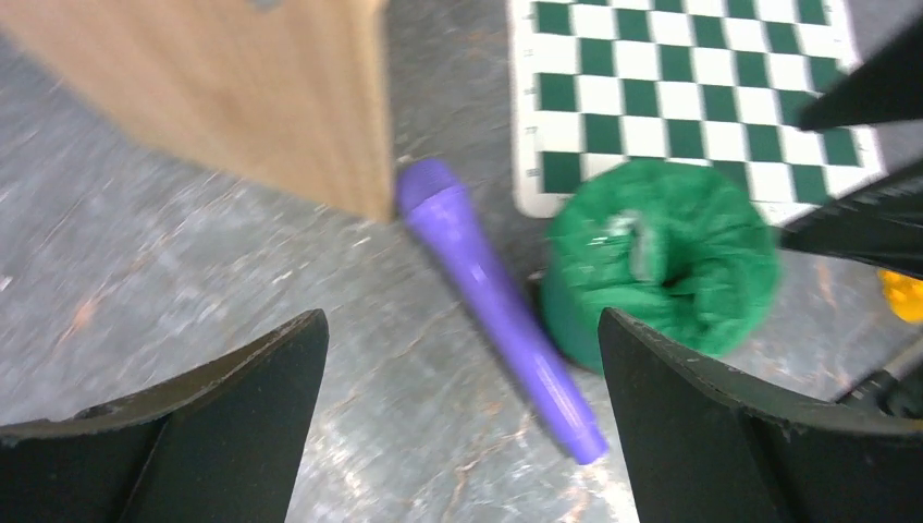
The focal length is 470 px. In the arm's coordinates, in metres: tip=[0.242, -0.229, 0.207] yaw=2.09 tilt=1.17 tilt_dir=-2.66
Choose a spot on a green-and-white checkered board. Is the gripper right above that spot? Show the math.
Green-and-white checkered board: pixel (677, 81)
Spot straight below the gripper: (436, 367)
Offset right in the picture ≈ 0.207 m
Offset up in the picture ≈ 0.248 m
Picture right, in the arm's axes = (cos(yaw), sin(yaw)) = (cos(2.09), sin(2.09)) = (-0.496, 0.868)
Picture up, in the arm's axes = (-sin(yaw), cos(yaw)) = (-0.868, -0.496)
Move = offset right × picture right + offset up × picture up = 0.207 × (-0.496, 0.868) + 0.248 × (-0.868, -0.496) = (-0.318, 0.057) m
Goal = tip + move = (0.242, -0.229) + (-0.318, 0.057) = (-0.076, -0.172) m
Distance to move = √((-0.318)² + 0.057²) = 0.323 m
Lined up (within 0.02 m)? 0.323 ≥ 0.02, so no
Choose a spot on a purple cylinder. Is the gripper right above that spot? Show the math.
Purple cylinder: pixel (433, 202)
Spot straight below the gripper: (436, 367)
Offset right in the picture ≈ -0.006 m
Offset up in the picture ≈ 0.104 m
Picture right, in the arm's axes = (cos(yaw), sin(yaw)) = (cos(2.09), sin(2.09)) = (-0.496, 0.868)
Picture up, in the arm's axes = (-sin(yaw), cos(yaw)) = (-0.868, -0.496)
Move = offset right × picture right + offset up × picture up = -0.006 × (-0.496, 0.868) + 0.104 × (-0.868, -0.496) = (-0.087, -0.057) m
Goal = tip + move = (0.242, -0.229) + (-0.087, -0.057) = (0.155, -0.286) m
Distance to move = √((-0.087)² + (-0.057)²) = 0.104 m
Lined up (within 0.02 m)? 0.104 ≥ 0.02, so no
